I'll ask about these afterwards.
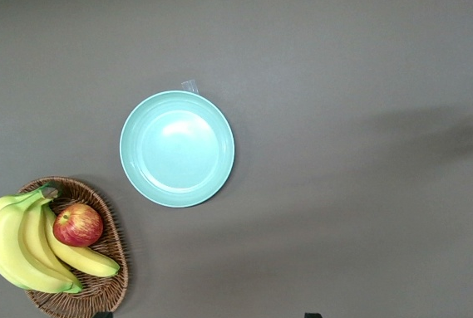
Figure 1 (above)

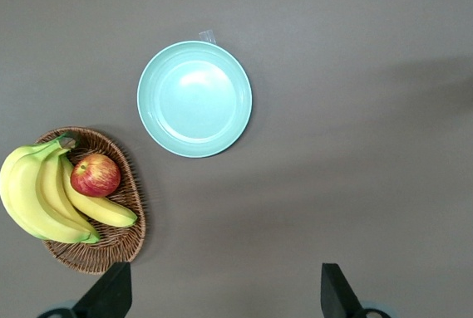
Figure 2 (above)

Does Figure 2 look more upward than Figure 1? no
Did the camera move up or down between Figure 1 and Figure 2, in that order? down
